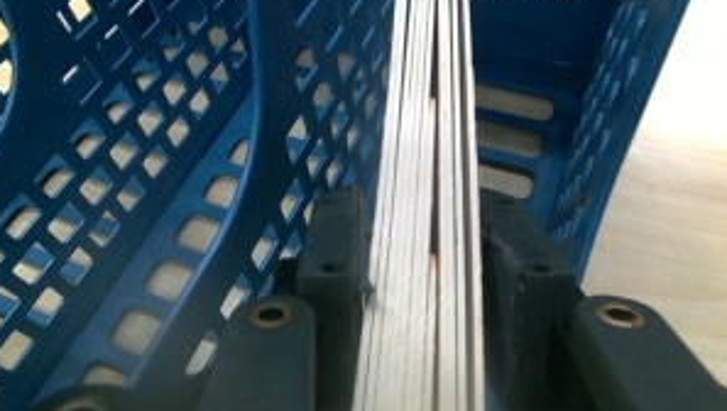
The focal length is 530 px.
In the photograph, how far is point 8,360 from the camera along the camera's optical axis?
20.5 cm

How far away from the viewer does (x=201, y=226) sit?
0.243m

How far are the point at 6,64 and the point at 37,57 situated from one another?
0.112 meters

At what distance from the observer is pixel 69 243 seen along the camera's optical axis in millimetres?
199

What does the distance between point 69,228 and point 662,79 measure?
0.974ft

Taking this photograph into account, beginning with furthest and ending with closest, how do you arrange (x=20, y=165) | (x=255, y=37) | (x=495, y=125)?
(x=495, y=125) > (x=20, y=165) > (x=255, y=37)

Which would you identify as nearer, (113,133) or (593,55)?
(113,133)

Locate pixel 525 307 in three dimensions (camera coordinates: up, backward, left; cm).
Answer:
(-1.4, -7.5, -2.3)

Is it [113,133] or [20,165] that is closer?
[20,165]

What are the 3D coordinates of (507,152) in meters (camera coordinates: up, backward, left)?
(0.025, -0.250, -0.068)

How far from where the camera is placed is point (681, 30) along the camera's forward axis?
0.295 meters

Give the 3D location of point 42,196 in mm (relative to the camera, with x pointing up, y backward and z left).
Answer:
(3, -180, 109)

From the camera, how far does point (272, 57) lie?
128 millimetres

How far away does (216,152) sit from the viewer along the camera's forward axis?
262 millimetres

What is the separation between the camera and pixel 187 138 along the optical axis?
0.811ft

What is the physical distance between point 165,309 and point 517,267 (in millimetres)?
179

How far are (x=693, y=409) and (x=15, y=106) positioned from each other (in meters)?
0.183

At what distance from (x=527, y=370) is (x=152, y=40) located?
0.191m

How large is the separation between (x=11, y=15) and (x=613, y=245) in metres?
0.231

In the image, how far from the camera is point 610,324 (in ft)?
0.222

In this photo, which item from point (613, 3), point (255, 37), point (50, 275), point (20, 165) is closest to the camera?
point (255, 37)

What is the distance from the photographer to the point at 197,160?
0.259 m

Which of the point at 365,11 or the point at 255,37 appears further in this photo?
the point at 365,11
